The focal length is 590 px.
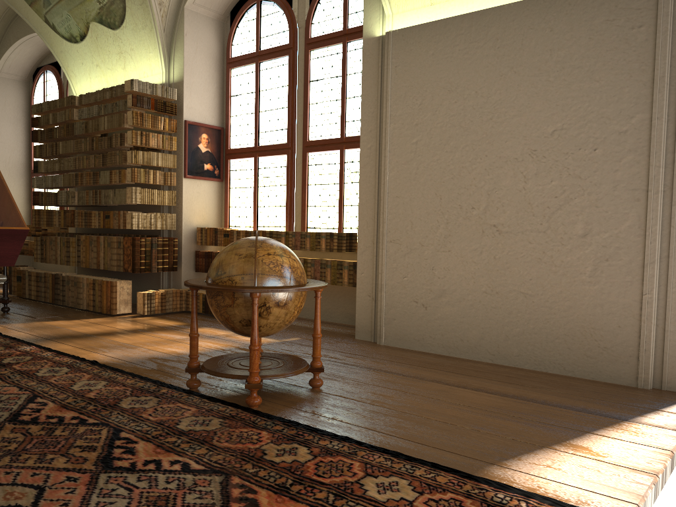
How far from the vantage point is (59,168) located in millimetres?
11076

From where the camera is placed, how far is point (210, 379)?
5.64 metres

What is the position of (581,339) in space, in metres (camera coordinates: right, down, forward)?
(2.51, 0.77, 6.03)

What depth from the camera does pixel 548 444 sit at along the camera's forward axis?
4.09m

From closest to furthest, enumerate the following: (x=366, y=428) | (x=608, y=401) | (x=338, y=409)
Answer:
(x=366, y=428), (x=338, y=409), (x=608, y=401)

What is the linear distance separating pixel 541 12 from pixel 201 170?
6.40 m

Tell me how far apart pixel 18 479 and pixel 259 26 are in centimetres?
875

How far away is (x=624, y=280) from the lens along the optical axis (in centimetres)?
576

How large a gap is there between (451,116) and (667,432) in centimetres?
406

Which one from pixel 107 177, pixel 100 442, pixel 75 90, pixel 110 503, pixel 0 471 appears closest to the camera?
pixel 110 503

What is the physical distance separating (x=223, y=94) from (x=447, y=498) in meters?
9.26

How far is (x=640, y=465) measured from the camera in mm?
3766

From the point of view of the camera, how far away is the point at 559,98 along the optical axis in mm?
6097

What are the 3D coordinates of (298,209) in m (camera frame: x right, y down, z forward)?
(-0.67, -0.93, 9.78)

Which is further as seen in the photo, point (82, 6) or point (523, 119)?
point (82, 6)

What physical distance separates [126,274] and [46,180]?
2.39 metres

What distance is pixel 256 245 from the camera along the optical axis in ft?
16.2

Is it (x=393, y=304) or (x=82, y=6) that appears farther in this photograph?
(x=82, y=6)

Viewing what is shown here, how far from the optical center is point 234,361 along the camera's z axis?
538 cm

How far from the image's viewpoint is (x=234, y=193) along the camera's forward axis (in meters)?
10.7

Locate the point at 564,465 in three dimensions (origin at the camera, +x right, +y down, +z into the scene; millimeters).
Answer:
(1443, 1272, 3724)

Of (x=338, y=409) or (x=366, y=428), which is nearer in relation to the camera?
(x=366, y=428)

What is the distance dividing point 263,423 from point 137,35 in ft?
28.0
